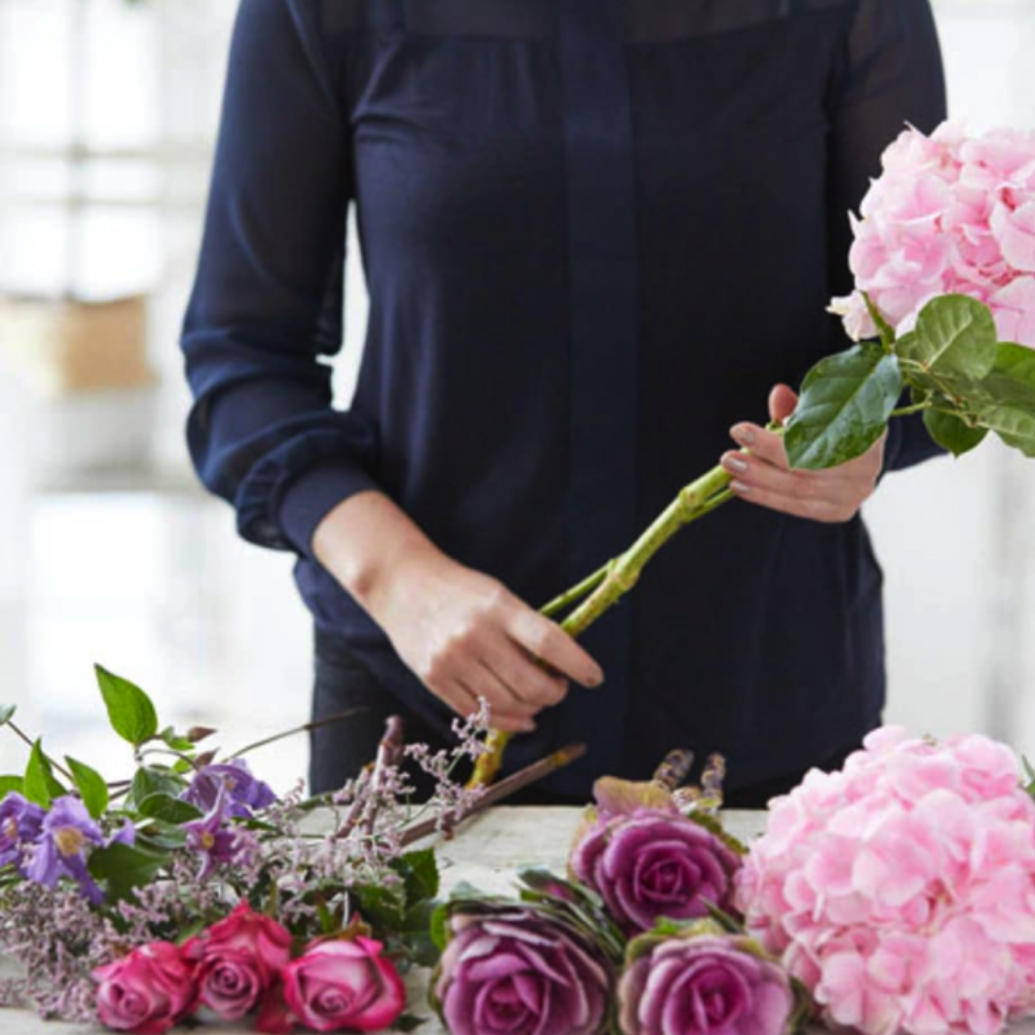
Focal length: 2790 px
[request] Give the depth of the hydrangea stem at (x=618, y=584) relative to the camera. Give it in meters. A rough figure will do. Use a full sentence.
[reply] Seen from the camera, the hydrangea stem at (x=618, y=584) lies at a depth of 1.87 meters.
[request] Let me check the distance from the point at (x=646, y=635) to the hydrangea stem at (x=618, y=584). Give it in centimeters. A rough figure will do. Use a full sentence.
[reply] The 3D distance between the point at (x=646, y=635) and the hydrangea stem at (x=618, y=584) comes to 30 centimeters.
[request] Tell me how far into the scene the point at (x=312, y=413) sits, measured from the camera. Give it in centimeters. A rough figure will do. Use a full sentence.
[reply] The distance between the lens and the point at (x=312, y=413) is 218 centimeters.
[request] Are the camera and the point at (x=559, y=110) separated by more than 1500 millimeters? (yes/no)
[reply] yes
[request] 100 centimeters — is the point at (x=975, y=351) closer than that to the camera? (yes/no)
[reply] no
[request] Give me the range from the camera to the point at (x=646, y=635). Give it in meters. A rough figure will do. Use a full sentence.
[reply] From the viewpoint of this photo, the point at (x=646, y=635) is 2.16 meters away.
